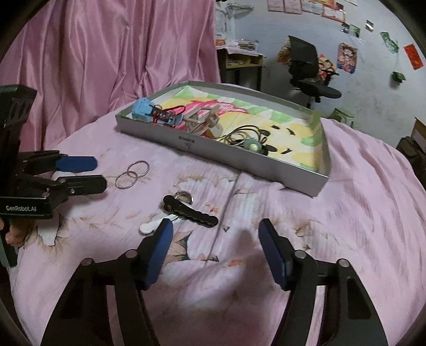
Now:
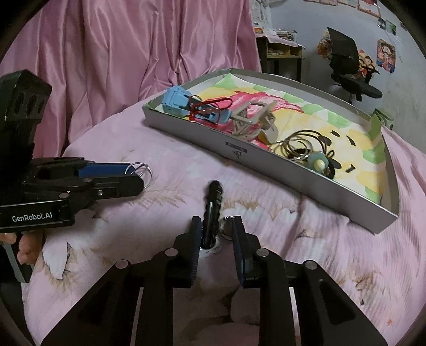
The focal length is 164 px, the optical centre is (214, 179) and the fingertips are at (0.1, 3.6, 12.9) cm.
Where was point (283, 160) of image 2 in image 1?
[222, 144]
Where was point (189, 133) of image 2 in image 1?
[152, 134]
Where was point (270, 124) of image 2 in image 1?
[215, 123]
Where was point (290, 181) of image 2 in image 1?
[229, 161]
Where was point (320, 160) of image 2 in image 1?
[253, 144]
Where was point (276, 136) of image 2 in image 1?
[221, 132]
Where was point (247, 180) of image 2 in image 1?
[196, 163]
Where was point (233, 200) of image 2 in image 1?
[186, 176]
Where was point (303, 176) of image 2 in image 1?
[239, 155]
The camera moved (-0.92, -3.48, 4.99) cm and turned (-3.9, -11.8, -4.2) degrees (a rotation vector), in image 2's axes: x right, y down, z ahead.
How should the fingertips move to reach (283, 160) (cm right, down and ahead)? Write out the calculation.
Match in image 1: (222, 144)
Lens distortion: small
With the camera's turn undone = (222, 144) rotated by (3.9, 11.8, 4.2) degrees = (260, 133)
Shift in y = 133 − 160 = -27 px
Pixels from centre = 133 − 179 = -46 px
Depth = (focal length × move down − pixels from centre × move ahead) ÷ shift = (164 × (-3.48) − (-46) × 4.99) ÷ (-27) = (-570.72 − (-229.54)) ÷ (-27) = -341.18 ÷ (-27) = 12.6 cm
Right of the camera ≈ 5.7 cm
Down from the camera ≈ -1.6 cm
From the fingertips = (right, down, depth) − fingertips = (5.7, -1.6, 12.6) − (0.1, 3.6, 12.9) = (5.6, -5.2, -0.3) cm
Between the fingers? no
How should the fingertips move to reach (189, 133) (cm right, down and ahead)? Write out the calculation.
Match in image 1: (152, 134)
Lens distortion: too large to triangulate
Depth by eye ≈ 18.0 cm
Right of the camera ≈ -2.8 cm
Down from the camera ≈ -5.2 cm
From the fingertips = (right, down, depth) − fingertips = (-2.8, -5.2, 18.0) − (0.1, 3.6, 12.9) = (-2.9, -8.8, 5.1) cm
Between the fingers? no
